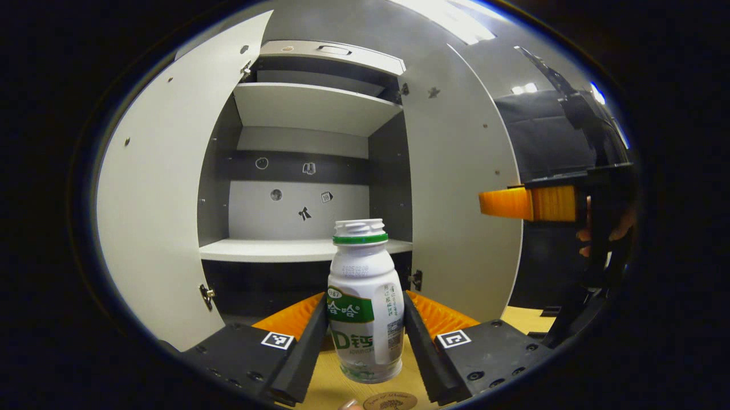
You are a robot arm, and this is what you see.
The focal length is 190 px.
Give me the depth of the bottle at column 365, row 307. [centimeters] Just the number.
9.6
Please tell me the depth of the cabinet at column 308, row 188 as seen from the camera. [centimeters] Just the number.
59.1
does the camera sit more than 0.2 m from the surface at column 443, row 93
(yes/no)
Yes.
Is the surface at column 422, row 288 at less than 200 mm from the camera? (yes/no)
No.
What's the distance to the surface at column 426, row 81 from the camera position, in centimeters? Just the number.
35.0
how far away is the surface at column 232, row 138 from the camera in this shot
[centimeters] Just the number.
41.7
